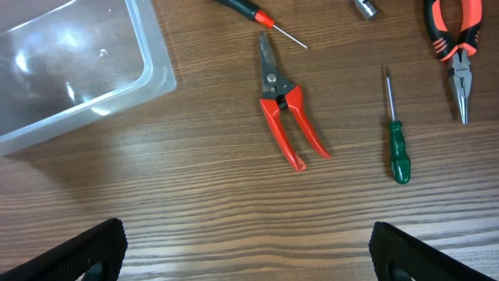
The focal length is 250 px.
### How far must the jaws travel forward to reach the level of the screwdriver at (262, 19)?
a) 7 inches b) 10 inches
b)

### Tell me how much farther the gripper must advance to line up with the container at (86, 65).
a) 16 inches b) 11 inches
b)

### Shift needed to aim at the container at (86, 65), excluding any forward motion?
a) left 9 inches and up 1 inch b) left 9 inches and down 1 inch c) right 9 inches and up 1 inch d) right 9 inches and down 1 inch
a)

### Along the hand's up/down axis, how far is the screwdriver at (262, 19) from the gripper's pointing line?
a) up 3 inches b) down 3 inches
a)

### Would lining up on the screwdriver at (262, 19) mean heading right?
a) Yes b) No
a)

